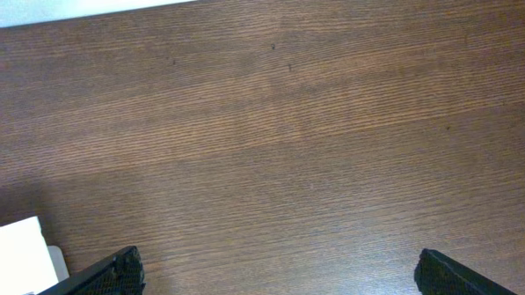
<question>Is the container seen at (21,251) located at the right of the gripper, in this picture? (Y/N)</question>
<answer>N.</answer>
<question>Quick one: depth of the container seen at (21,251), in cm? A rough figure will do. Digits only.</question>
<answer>22</answer>
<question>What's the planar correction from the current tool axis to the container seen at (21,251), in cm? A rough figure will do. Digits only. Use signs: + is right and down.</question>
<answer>-20, 9</answer>
